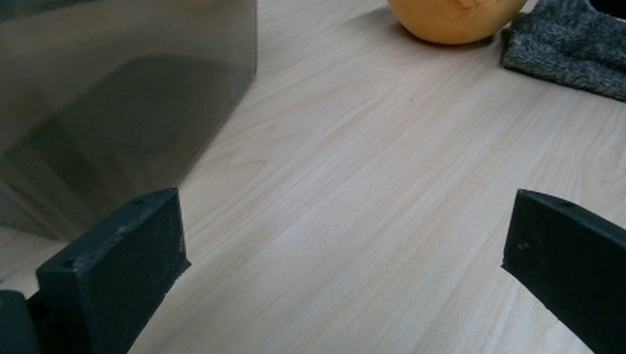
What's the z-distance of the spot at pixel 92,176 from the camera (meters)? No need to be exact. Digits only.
0.13
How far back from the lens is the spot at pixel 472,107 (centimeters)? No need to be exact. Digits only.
26
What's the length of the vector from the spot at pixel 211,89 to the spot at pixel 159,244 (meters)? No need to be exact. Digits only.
0.15
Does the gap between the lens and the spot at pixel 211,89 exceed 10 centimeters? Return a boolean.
True
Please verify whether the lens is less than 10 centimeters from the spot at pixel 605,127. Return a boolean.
False
